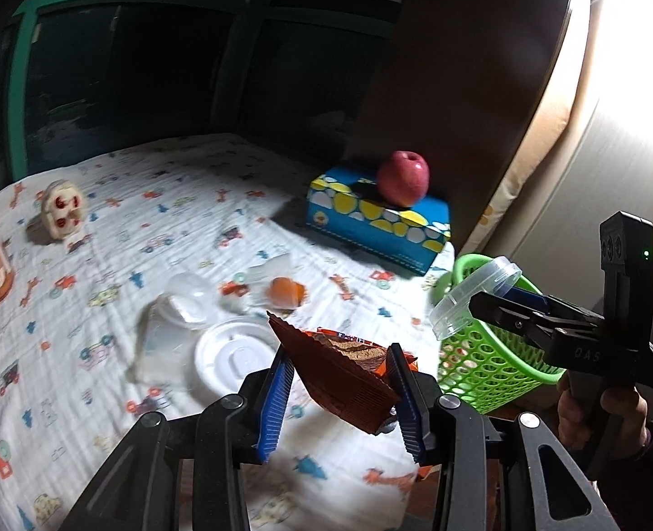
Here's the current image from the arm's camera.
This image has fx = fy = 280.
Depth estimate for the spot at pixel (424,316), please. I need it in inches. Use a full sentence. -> In camera coordinates, the spot at pixel (424,316) has a depth of 14.0 in.
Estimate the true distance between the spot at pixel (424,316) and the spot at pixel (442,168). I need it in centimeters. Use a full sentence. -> The distance of the spot at pixel (424,316) from the spot at pixel (442,168) is about 29.4 cm.
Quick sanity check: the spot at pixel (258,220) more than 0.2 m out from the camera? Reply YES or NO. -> YES.
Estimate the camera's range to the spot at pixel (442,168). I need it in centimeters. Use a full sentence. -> Along the camera's viewing axis, the spot at pixel (442,168) is 47.6 cm out.
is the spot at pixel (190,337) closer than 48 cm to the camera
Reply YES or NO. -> YES.
